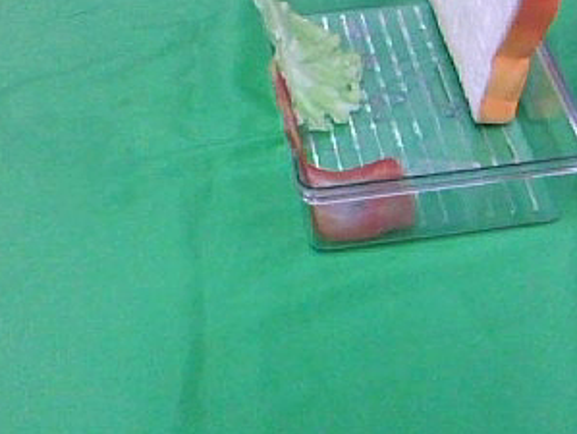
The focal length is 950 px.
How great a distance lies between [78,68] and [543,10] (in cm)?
25.5

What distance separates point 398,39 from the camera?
537 mm

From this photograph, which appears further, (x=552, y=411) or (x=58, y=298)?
(x=58, y=298)

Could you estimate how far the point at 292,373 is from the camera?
0.406m

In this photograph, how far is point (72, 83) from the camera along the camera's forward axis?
0.524 meters

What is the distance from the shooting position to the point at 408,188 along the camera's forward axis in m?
0.410

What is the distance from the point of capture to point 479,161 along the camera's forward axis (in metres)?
0.476

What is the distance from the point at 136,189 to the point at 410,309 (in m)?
0.149

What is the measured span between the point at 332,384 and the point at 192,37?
237 mm

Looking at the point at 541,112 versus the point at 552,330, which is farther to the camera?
the point at 541,112

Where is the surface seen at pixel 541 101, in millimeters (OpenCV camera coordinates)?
(123, -57, 463)

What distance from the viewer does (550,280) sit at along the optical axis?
1.413 ft

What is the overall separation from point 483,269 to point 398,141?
0.284 feet

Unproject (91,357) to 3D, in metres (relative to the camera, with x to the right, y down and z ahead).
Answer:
(-0.085, 0.060, 0.414)

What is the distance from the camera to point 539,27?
1.440 ft

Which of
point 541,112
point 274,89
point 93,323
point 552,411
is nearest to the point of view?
point 552,411

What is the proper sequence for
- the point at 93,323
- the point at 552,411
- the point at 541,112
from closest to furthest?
the point at 552,411 < the point at 93,323 < the point at 541,112

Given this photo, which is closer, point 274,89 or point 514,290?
point 514,290

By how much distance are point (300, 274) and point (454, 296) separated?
0.231 feet

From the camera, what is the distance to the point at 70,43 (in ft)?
1.788

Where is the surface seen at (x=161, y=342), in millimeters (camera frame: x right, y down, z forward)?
(-55, 54, 417)

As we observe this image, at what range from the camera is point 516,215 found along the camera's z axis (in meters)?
0.441

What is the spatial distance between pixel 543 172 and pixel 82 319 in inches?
8.39
